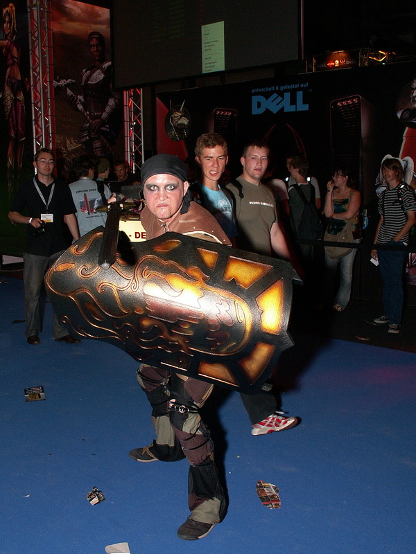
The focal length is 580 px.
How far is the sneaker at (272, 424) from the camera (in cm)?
356.9
